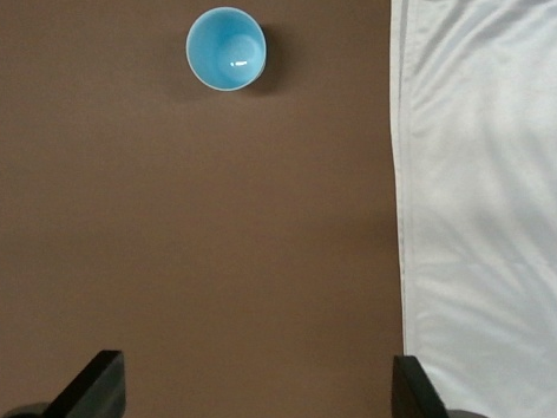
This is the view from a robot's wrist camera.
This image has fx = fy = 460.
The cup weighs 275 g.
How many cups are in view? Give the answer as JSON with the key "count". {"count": 1}
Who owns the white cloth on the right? The photo can't tell.
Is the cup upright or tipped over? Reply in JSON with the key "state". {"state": "upright"}
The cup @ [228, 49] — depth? 19.8 inches
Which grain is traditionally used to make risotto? Rice
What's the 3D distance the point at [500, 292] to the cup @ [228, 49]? 16.7 inches
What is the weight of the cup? The cup weighs 275 g.
